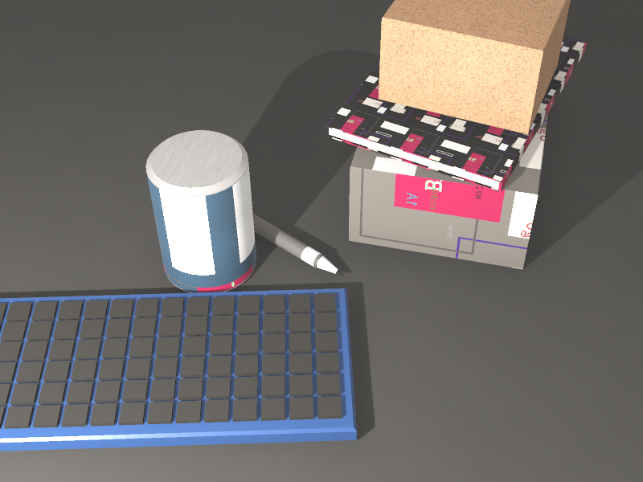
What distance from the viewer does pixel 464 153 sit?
69.8cm

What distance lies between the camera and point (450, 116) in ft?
2.398

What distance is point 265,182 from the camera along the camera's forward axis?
813mm

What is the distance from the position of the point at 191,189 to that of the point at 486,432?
10.35 inches

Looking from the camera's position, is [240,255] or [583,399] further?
[240,255]

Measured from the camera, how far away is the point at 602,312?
70.1 cm

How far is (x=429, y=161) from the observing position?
0.698m

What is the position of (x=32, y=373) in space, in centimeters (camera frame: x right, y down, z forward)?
(-20.2, 9.3, 64.2)

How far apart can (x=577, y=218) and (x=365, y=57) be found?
0.301m

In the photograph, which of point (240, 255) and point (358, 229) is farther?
point (358, 229)

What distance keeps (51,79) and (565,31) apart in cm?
54.2

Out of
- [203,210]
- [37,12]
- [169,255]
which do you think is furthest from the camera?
[37,12]

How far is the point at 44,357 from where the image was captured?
65.4cm

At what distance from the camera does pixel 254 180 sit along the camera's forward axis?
0.816m

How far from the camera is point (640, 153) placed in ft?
2.749

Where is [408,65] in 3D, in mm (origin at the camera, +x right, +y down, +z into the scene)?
(68, -137, 714)

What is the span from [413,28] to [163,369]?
0.311 m
